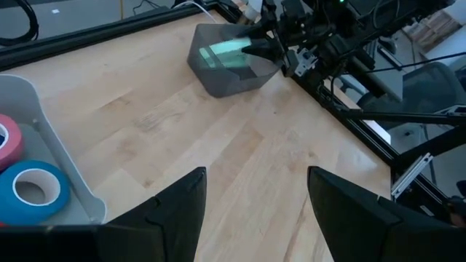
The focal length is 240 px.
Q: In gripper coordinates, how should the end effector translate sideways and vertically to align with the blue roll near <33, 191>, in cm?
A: Left by 23.6 cm; down by 9.4 cm
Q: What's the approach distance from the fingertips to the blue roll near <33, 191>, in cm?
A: Around 12.6 cm
